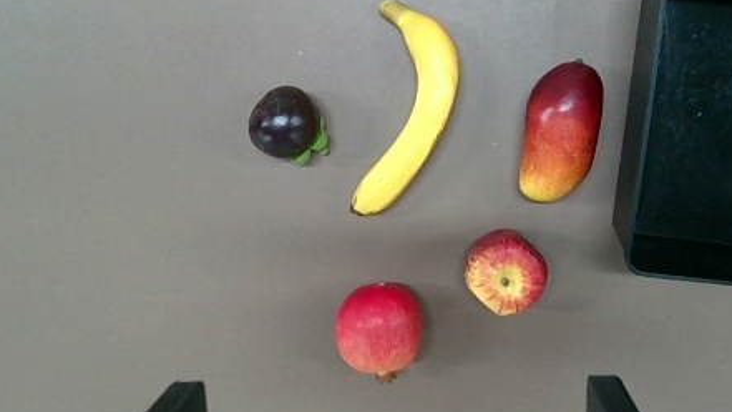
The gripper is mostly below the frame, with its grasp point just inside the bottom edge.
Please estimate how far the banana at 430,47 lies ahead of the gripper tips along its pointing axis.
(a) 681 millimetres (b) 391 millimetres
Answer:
b
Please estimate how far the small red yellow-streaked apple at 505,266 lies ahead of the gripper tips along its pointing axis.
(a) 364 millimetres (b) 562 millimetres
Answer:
a
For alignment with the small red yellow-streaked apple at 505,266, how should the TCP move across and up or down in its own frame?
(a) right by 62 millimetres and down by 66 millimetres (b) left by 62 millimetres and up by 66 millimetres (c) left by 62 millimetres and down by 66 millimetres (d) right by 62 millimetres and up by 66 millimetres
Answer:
a
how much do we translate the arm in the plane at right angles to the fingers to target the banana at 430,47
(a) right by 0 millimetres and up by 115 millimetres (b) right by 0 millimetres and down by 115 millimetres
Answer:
a
